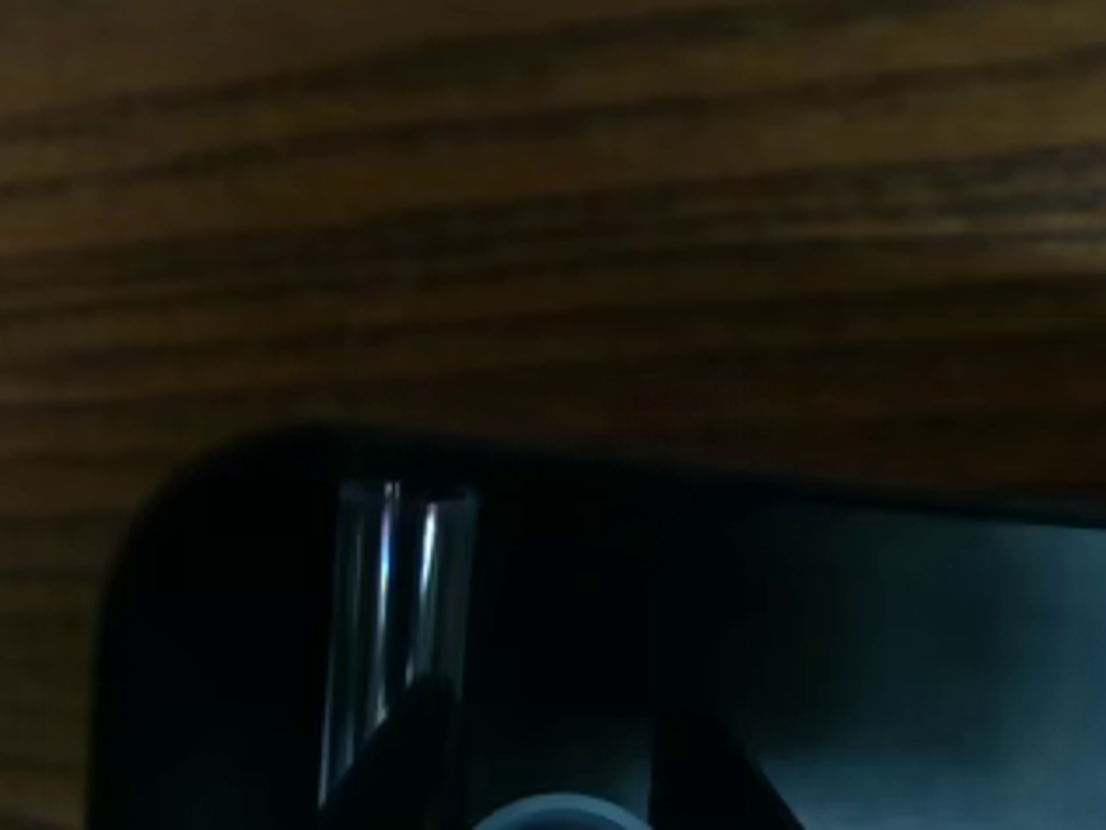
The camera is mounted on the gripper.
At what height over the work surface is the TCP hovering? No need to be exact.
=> 5 centimeters
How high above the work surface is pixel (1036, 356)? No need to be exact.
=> 0 centimeters
